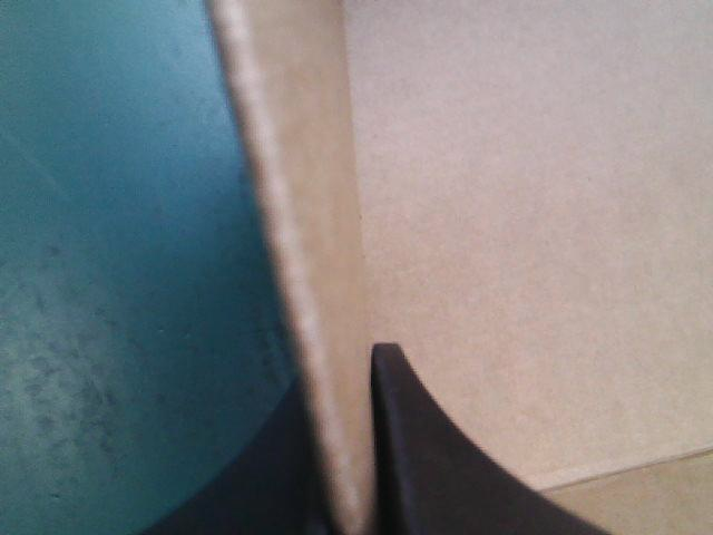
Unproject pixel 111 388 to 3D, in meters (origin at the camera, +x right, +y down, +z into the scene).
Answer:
(-0.091, 0.056, 0.211)

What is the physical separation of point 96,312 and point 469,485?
176 millimetres

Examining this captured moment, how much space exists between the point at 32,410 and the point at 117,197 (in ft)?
0.28

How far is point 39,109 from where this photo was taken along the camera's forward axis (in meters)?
0.19

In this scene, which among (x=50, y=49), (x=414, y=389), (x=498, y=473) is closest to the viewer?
(x=498, y=473)

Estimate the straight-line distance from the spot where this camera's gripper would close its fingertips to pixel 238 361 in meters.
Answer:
0.11

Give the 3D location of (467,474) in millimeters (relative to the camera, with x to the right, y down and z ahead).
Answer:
(15, 30, 70)

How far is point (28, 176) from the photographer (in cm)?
19.6

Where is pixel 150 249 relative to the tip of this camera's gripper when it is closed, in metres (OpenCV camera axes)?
(-0.076, -0.028, 0.085)

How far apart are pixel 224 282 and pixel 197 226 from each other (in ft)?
0.08

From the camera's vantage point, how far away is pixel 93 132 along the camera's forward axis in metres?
0.20

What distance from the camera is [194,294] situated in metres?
0.21

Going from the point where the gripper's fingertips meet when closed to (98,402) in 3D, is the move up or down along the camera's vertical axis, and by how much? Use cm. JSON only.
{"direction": "down", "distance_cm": 3.0}

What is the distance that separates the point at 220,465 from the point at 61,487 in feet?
0.20

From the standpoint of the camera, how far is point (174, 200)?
20.4cm

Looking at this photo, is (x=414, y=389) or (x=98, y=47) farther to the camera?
(x=98, y=47)

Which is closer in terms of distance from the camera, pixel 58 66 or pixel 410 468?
pixel 410 468

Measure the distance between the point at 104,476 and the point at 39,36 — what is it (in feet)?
0.54

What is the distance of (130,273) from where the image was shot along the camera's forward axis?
0.21 meters

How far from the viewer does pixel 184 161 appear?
0.20m

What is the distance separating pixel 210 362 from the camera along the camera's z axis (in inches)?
8.42

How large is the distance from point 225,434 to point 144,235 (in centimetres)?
8.4

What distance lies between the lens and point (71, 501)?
8.46 inches

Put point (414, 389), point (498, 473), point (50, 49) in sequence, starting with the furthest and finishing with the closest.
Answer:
point (50, 49)
point (414, 389)
point (498, 473)

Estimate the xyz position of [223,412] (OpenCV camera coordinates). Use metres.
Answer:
(-0.051, 0.068, 0.217)

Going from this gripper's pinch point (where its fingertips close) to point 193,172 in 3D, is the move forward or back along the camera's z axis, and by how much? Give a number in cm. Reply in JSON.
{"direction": "forward", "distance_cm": 8.4}
